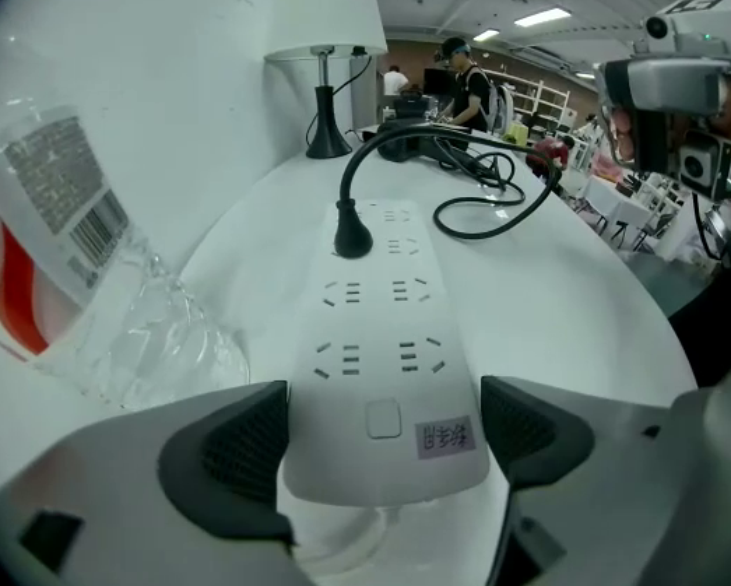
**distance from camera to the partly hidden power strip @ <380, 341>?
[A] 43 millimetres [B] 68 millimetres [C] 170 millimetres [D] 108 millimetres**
D

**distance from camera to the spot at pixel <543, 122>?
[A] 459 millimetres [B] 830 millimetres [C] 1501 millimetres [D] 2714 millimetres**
D

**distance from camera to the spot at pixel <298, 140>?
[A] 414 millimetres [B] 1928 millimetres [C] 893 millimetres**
A

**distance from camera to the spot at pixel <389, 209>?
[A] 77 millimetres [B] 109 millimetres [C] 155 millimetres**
C

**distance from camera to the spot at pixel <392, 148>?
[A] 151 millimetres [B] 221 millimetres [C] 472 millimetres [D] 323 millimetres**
D

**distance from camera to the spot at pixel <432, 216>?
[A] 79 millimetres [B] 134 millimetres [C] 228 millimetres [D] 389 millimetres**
C

